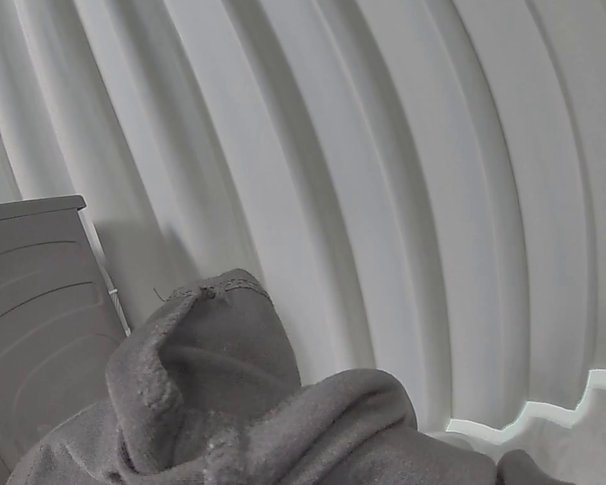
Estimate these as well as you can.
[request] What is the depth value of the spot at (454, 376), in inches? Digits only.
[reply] 29.9
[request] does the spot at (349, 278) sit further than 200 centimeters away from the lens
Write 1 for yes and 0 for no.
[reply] 0
